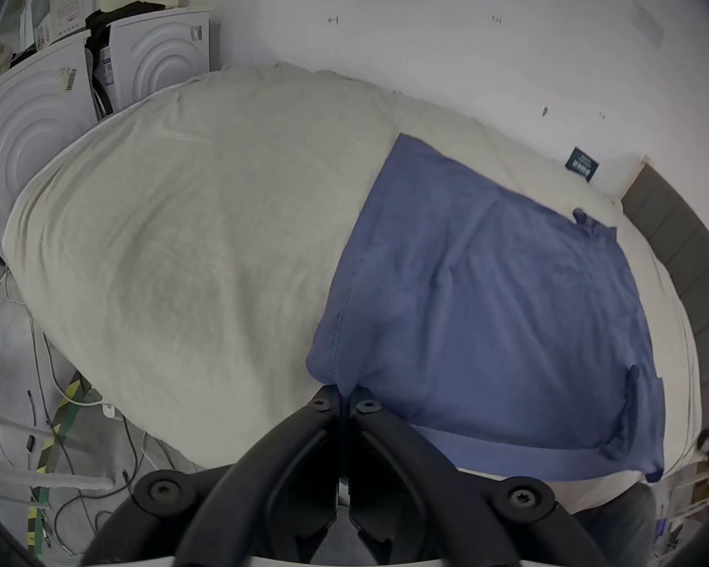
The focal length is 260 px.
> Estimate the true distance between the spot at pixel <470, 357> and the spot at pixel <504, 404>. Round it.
0.05m
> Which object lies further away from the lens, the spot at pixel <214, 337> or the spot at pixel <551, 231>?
the spot at pixel <551, 231>
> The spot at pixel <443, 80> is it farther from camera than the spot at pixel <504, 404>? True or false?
true
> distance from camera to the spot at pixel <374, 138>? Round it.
0.43m
